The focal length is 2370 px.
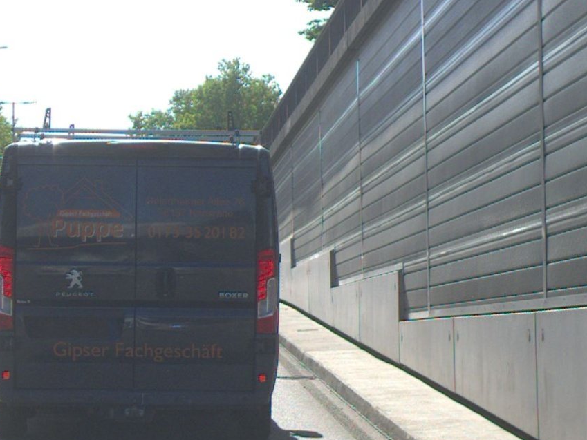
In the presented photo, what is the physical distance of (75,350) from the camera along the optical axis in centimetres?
1600

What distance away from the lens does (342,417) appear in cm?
1998

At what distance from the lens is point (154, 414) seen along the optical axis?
15.9m

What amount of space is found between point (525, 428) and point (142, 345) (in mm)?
2845

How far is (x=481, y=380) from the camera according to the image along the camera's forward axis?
1851 centimetres

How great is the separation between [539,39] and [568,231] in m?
1.69

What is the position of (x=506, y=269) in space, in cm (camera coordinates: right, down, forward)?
(156, 36, 1756)

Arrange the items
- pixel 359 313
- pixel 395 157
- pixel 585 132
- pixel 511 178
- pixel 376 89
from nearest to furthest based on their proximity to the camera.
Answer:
pixel 585 132, pixel 511 178, pixel 395 157, pixel 376 89, pixel 359 313

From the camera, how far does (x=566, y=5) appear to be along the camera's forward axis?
48.7 feet

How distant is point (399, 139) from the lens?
81.6ft

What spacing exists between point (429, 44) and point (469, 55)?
9.67ft

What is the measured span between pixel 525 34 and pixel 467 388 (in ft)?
12.5

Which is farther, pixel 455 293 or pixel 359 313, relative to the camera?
pixel 359 313

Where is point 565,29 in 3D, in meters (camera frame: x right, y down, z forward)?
(1.69, -1.18, 14.89)

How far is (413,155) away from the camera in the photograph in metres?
23.8

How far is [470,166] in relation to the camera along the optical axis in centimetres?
1947

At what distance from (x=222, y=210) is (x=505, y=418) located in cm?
303

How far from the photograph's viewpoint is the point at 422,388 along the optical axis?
68.6 ft

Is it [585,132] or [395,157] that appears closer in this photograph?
[585,132]

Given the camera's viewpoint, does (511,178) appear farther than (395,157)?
No

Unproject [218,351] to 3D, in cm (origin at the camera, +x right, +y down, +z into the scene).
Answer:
(-51, 89, 1604)

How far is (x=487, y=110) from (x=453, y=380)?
2908mm

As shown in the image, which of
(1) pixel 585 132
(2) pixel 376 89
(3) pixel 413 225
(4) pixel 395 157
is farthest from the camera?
(2) pixel 376 89
